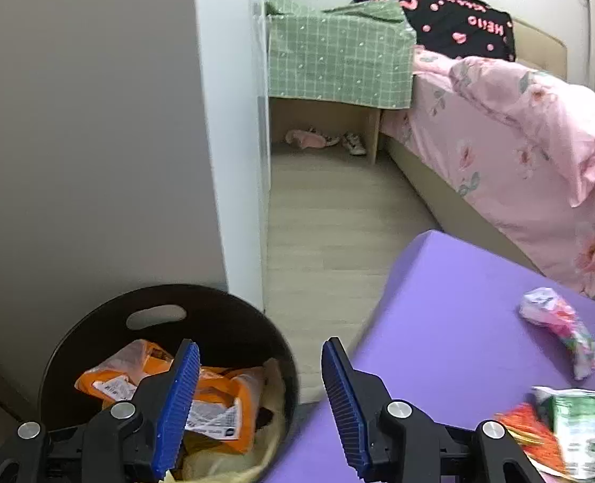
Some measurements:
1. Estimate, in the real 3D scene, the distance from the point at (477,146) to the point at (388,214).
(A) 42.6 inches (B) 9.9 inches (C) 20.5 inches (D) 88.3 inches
(C) 20.5 inches
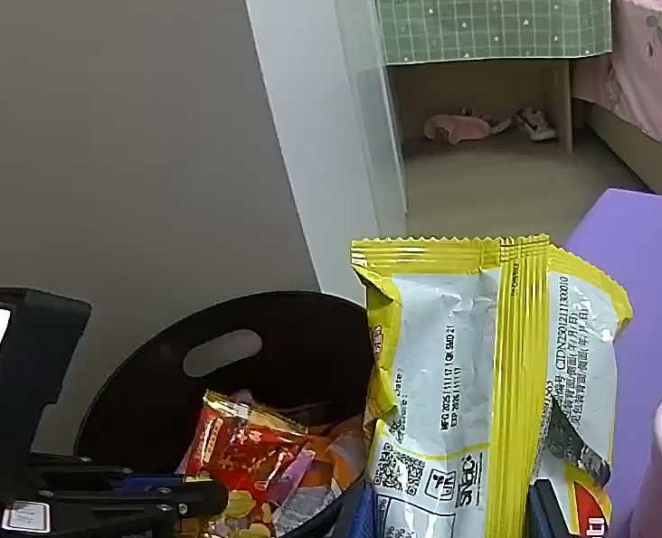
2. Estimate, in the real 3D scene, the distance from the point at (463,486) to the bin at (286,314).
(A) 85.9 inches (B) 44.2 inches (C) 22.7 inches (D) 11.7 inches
(D) 11.7 inches
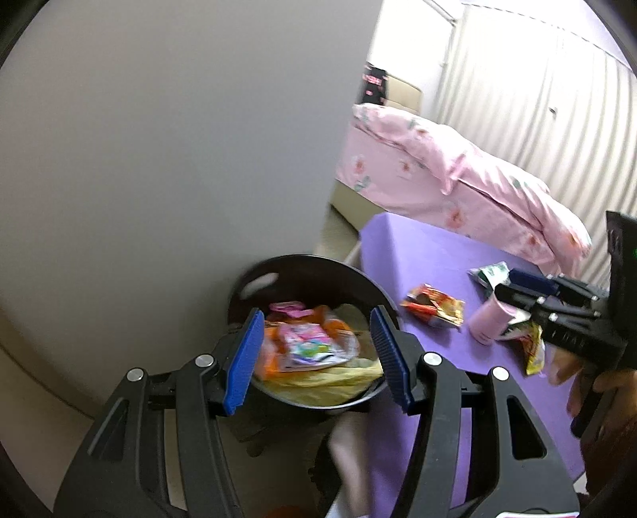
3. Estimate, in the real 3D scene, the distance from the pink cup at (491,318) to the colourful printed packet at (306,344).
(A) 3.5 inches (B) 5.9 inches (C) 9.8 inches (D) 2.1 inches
(C) 9.8 inches
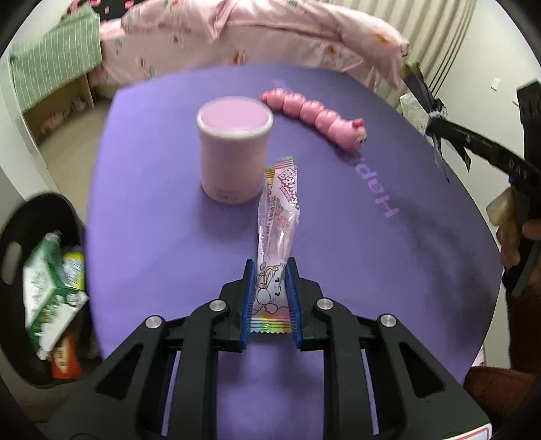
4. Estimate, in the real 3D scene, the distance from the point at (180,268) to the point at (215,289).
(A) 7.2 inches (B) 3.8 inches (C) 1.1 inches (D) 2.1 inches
(C) 1.1 inches
